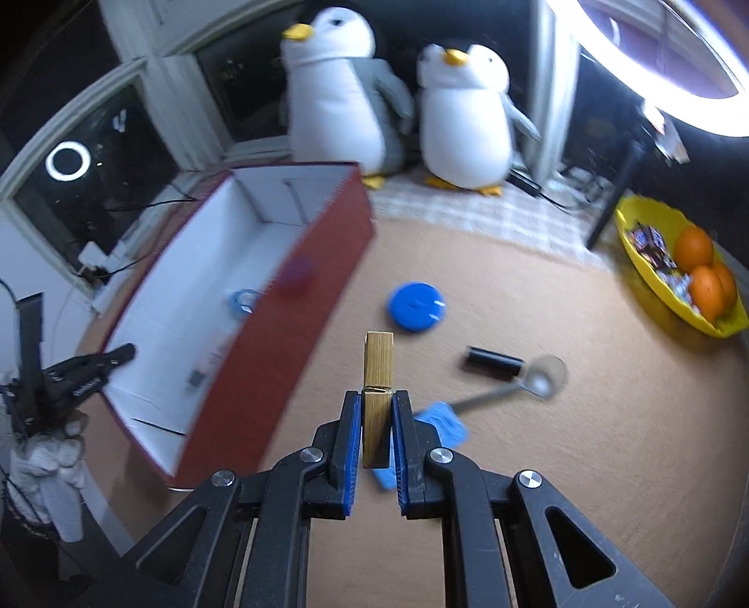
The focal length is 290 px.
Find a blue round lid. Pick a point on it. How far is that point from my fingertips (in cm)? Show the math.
Where the fingertips would meet: pixel (378, 404), depth ≈ 12.9 cm
Blue round lid: pixel (417, 305), depth ≈ 26.6 cm
Ahead = object depth - fingertip depth = 26.6 - 12.9 = 13.7 cm
Right of the fingertips ≈ 3.7 cm
Down from the fingertips ≈ -5.5 cm
Distance = √(ahead² + right² + down²) = √(13.7² + 3.7² + (-5.5)²) = 15.2 cm
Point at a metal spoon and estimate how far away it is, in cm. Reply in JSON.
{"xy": [544, 379], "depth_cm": 22.4}
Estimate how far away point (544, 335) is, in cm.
24.5
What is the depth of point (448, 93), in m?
0.247
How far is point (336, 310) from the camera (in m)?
0.292
